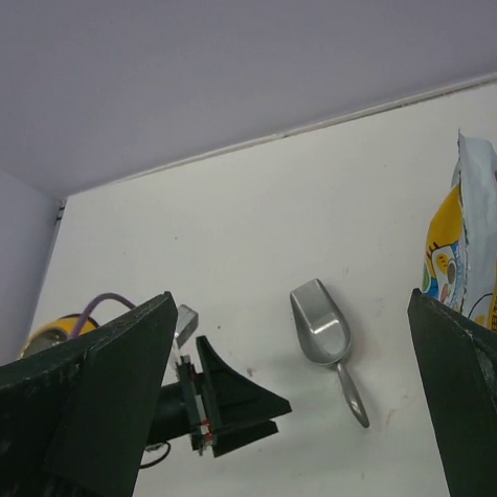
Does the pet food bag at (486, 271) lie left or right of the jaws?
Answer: Right
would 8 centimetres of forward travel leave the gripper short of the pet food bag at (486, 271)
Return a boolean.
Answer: True
